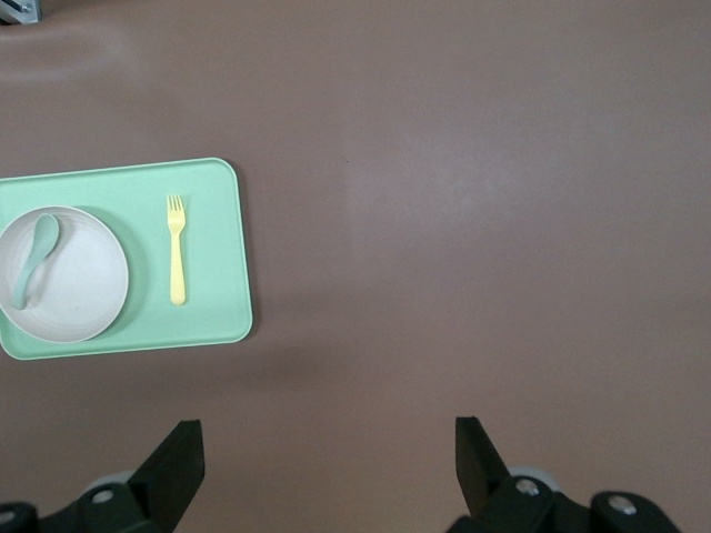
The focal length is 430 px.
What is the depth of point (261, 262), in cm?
62.1
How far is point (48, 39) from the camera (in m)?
0.604
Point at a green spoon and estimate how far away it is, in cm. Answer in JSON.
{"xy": [48, 224], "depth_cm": 60.4}
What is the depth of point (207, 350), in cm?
63.4
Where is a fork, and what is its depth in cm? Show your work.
Position in the image: (176, 213)
Edge pixels: (176, 195), (176, 304)
Size in the image = 304 - 195 = 109 px
Actual size ≈ 15.7 cm
Distance = focal length · actual size / size in the image = 430 · 15.7 / 109 = 61.9 cm
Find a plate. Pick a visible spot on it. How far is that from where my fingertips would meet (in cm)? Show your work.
Where the fingertips would meet: pixel (329, 424), depth ≈ 16.4 cm
Plate: pixel (78, 289), depth ≈ 62.5 cm
Forward = object depth - fingertip depth = 62.5 - 16.4 = 46.1 cm
Right of the fingertips ≈ -39.9 cm
Down from the fingertips ≈ -2.9 cm
Total distance = √(forward² + right² + down²) = √(46.1² + (-39.9)² + (-2.9)²) = 61.0 cm
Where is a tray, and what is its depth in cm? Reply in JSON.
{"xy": [124, 197], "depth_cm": 61.6}
